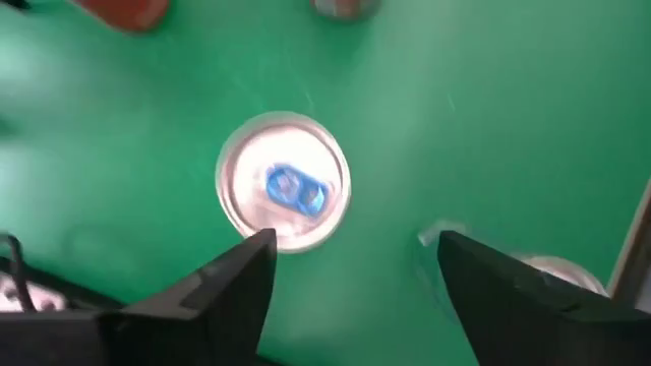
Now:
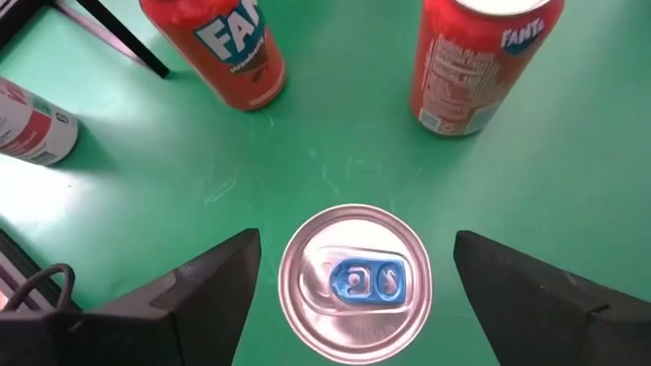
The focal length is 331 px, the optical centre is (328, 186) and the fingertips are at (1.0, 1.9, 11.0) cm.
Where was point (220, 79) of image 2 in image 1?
[94, 1]
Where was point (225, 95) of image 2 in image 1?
[108, 18]
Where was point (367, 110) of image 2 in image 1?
[264, 6]
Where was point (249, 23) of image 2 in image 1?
out of view
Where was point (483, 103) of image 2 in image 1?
out of view
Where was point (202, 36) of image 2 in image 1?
out of view
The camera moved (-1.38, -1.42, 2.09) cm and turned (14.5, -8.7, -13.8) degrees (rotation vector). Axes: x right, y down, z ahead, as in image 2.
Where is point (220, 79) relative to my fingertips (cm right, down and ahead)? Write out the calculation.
Same point in image 1: (94, 1)
Lens distortion: small
Without the rotation = (94, 1) rotated by (-14.5, 8.7, 13.8) degrees = (214, 73)
Disparity in x = 214 - 220 = -6 px, too small to triangulate
Depth ≈ 24.2 cm
Right of the camera = (x - centre x) * depth / focal length = (220 - 328) * 24.2 / 331 = -7.9 cm
Down from the camera = (y - centre y) * depth / focal length = (79 - 186) * 24.2 / 331 = -7.8 cm
Offset = (right, down, depth) - fingertips = (-7.9, -7.8, 24.2) - (1.0, 1.9, 11.0) = (-8.9, -9.7, 13.2) cm
If I closed now, would that point be between the fingertips? no
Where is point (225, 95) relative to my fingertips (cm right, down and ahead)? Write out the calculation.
Same point in image 1: (108, 18)
Lens distortion: small
Without the rotation = (108, 18) rotated by (-14.5, 8.7, 13.8) degrees = (219, 87)
Disparity in y = 87 - 95 = -8 px, too small to triangulate
Depth ≈ 26.3 cm
Right of the camera = (x - centre x) * depth / focal length = (225 - 328) * 26.3 / 331 = -8.2 cm
Down from the camera = (y - centre y) * depth / focal length = (95 - 186) * 26.3 / 331 = -7.2 cm
Offset = (right, down, depth) - fingertips = (-8.2, -7.2, 26.3) - (1.0, 1.9, 11.0) = (-9.2, -9.1, 15.3) cm
If I closed now, would that point be between the fingertips? no
